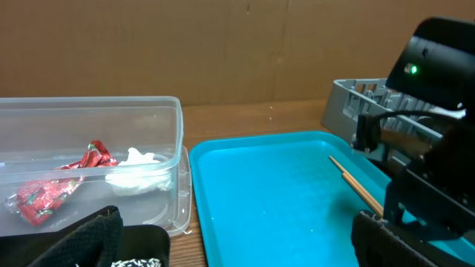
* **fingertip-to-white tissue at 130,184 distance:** 186 millimeters
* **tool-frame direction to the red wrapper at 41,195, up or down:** down
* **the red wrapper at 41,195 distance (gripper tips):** 265 millimeters
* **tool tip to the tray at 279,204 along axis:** 189 millimeters
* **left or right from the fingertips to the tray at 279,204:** right
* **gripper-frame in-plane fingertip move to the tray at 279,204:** 58 millimeters to the right, then 164 millimeters down
